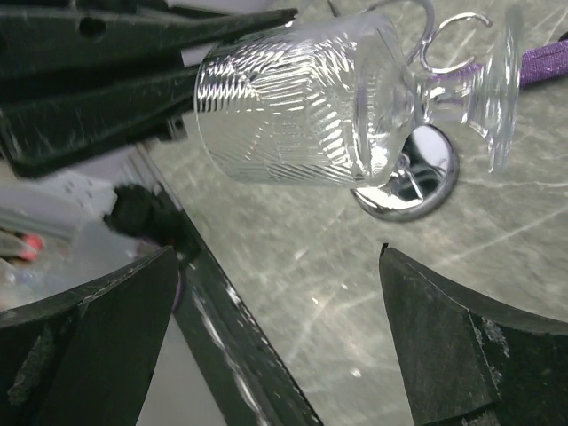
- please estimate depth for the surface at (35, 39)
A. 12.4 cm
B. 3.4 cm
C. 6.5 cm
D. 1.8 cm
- A.
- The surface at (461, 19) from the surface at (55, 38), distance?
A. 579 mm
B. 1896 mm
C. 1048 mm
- A.
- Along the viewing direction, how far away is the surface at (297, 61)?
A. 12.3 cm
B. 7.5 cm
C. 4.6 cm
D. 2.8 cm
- A.
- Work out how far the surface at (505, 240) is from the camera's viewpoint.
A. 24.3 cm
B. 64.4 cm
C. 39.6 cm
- C.
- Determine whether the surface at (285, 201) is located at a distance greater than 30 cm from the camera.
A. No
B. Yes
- B.
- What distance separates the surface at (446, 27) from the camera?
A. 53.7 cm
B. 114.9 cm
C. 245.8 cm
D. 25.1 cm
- A.
